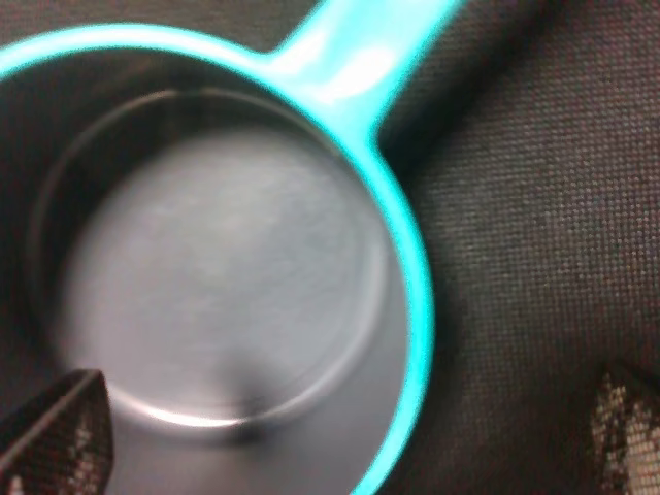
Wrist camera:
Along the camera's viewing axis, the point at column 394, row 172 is 17 cm out.
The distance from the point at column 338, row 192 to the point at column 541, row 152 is 6 cm.
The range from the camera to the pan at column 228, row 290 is 18 cm.
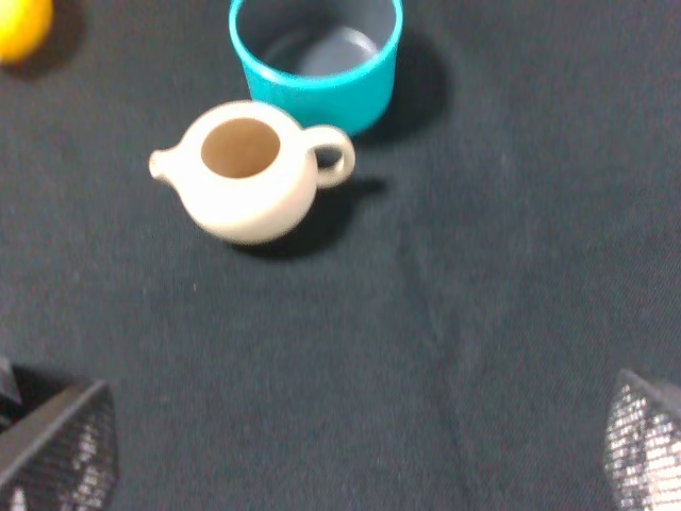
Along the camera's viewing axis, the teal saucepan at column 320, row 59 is 49 cm out.
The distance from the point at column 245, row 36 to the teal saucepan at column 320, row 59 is 6 cm.
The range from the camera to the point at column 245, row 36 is 46 cm.
